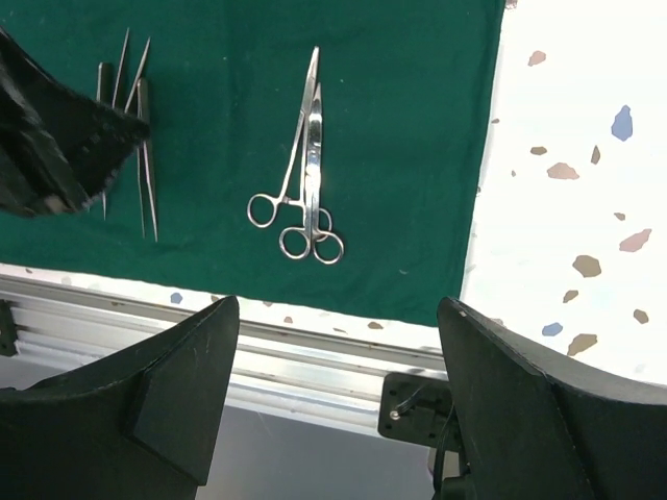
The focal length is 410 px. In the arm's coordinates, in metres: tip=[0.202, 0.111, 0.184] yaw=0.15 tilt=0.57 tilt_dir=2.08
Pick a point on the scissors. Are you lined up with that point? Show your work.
Scissors: pixel (309, 130)
Where the gripper would land: (391, 204)
Offset right in the image ≈ -0.062 m
Offset up in the image ≈ 0.053 m
Image right, in the arm's axes = (cos(yaw), sin(yaw)) = (cos(0.15), sin(0.15)) = (0.989, 0.149)
Image up, in the arm's axes = (-sin(yaw), cos(yaw)) = (-0.149, 0.989)
Move = offset right × image right + offset up × image up = -0.062 × (0.989, 0.149) + 0.053 × (-0.149, 0.989) = (-0.069, 0.043) m
Goal = tip + move = (0.202, 0.111) + (-0.069, 0.043) = (0.133, 0.154) m
Distance to move = √((-0.069)² + 0.043²) = 0.081 m
Lined up (within 0.02 m)? 0.081 ≥ 0.02, so no
